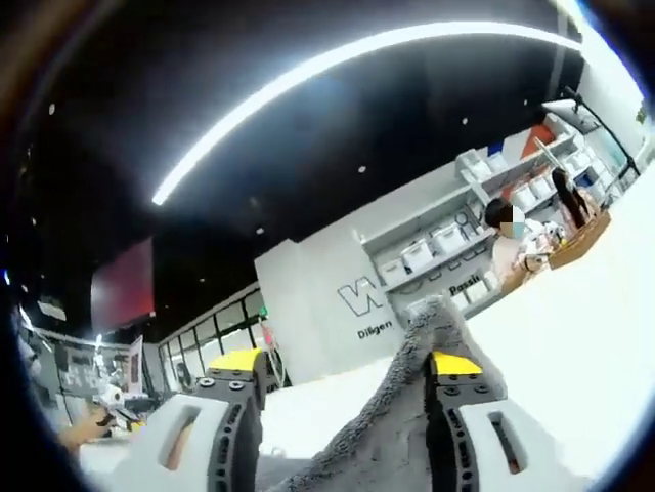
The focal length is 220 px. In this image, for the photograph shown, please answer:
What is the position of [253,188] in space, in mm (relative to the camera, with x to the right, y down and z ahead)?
(-1007, -775, 2245)

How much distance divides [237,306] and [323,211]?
2.789 meters

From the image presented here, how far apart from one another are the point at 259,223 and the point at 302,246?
2.601 ft

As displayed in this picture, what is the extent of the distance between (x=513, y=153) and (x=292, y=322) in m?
4.601

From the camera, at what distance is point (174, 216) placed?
2.023 metres

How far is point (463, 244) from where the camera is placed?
1965 millimetres

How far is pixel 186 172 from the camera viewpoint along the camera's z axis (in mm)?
1424

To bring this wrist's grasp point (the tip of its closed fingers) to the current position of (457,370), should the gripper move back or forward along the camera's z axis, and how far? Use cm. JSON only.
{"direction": "back", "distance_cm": 5.5}

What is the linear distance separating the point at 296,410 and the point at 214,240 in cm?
280.5

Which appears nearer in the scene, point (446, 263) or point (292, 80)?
point (292, 80)

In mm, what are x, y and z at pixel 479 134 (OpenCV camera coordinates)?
(2201, -1931, 2528)

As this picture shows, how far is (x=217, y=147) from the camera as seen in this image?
163.3cm

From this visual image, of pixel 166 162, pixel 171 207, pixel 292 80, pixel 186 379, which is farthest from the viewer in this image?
pixel 186 379

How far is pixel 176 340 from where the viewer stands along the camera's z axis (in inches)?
178.82

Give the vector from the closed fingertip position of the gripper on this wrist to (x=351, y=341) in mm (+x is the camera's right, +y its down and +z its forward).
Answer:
(122, 1073, 2564)

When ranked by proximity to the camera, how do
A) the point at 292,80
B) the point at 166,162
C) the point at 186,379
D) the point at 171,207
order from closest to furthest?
the point at 292,80 → the point at 166,162 → the point at 171,207 → the point at 186,379

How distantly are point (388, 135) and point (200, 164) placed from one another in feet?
6.909

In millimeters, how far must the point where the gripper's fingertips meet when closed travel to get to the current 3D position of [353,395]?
527

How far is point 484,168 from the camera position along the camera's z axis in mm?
2083

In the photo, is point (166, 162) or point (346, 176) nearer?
point (166, 162)

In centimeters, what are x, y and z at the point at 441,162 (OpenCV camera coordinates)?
(156.7, -146.2, 290.4)

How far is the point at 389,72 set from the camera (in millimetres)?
1487

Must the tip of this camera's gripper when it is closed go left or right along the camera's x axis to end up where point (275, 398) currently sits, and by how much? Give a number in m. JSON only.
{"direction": "left", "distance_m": 0.318}

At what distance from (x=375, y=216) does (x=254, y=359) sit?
10.252 feet

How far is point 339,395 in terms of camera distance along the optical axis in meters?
0.580

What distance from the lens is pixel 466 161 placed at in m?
2.173
